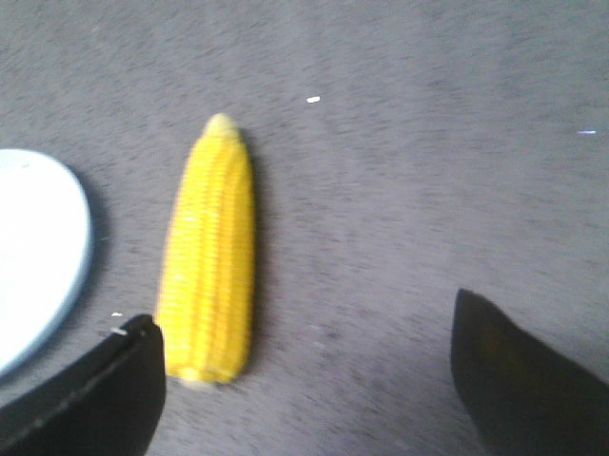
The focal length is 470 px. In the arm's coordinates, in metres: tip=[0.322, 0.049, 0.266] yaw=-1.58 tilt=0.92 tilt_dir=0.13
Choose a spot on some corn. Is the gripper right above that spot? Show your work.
Corn: pixel (204, 309)
Going straight down, the gripper lands at: (367, 431)
Offset right in the image ≈ -0.078 m
Offset up in the image ≈ 0.055 m
Image right, in the arm's axes = (cos(yaw), sin(yaw)) = (cos(-1.58), sin(-1.58)) = (-0.009, -1.000)
Image up, in the arm's axes = (-sin(yaw), cos(yaw)) = (1.000, -0.009)
Move = offset right · image right + offset up · image up = -0.078 · (-0.009, -1.000) + 0.055 · (1.000, -0.009) = (0.056, 0.078) m
Target = tip + move = (0.322, 0.049) + (0.056, 0.078) = (0.378, 0.127) m
Length of the move = √(0.056² + 0.078²) = 0.096 m
Lined up (within 0.02 m)? 0.096 ≥ 0.02, so no
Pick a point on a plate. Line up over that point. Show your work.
Plate: pixel (45, 216)
Going straight down, the gripper lands at: (367, 431)
Offset right in the image ≈ -0.220 m
Offset up in the image ≈ 0.149 m
Image right, in the arm's axes = (cos(yaw), sin(yaw)) = (cos(-1.58), sin(-1.58)) = (-0.009, -1.000)
Image up, in the arm's axes = (-sin(yaw), cos(yaw)) = (1.000, -0.009)
Move = offset right · image right + offset up · image up = -0.220 · (-0.009, -1.000) + 0.149 · (1.000, -0.009) = (0.151, 0.219) m
Target = tip + move = (0.322, 0.049) + (0.151, 0.219) = (0.473, 0.268) m
Length of the move = √(0.151² + 0.219²) = 0.266 m
Lined up before moving (within 0.02 m)? 0.266 ≥ 0.02, so no
